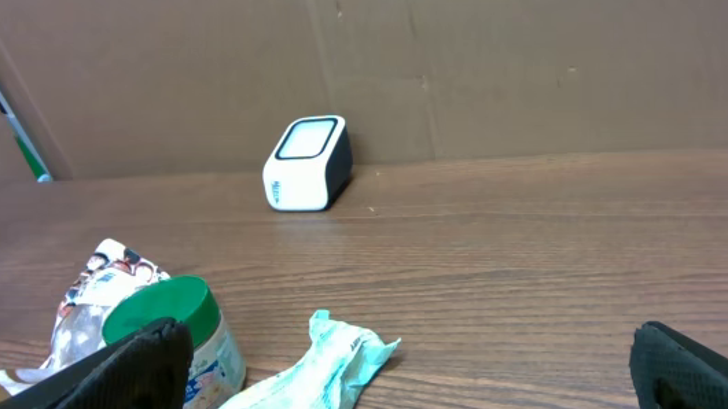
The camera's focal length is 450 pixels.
**Question:** If a robot asked for the item further right, in the camera's view, chose wrongly, which did it take, the small jar seen at 179,298 or the green packet seen at 304,398?
**Answer:** the small jar

**Question:** Suppose the picture is spun 180°: on which side of the green packet seen at 304,398 does the small jar seen at 179,298 land, right or left?
**Answer:** right

